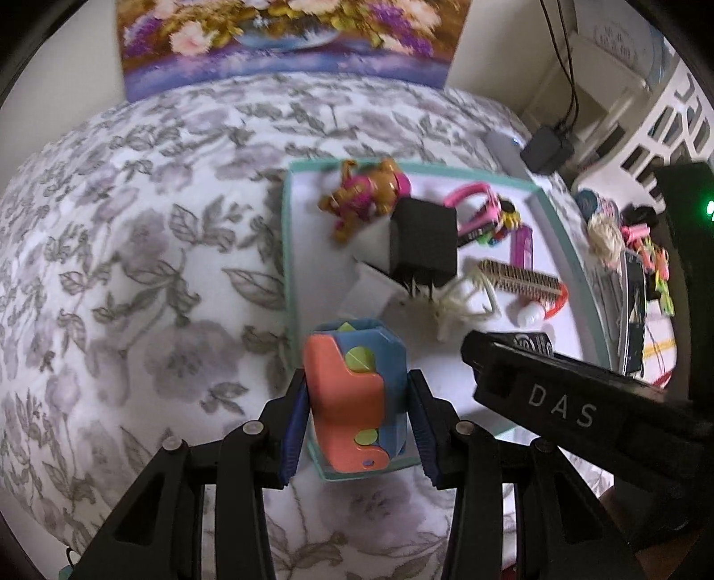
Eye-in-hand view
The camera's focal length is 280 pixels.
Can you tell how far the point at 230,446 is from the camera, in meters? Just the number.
0.066

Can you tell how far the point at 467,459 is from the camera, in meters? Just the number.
0.064

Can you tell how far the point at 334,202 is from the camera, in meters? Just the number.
0.197

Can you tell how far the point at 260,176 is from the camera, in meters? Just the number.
0.227

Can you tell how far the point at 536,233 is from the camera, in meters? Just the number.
0.263

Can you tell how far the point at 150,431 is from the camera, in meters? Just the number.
0.139

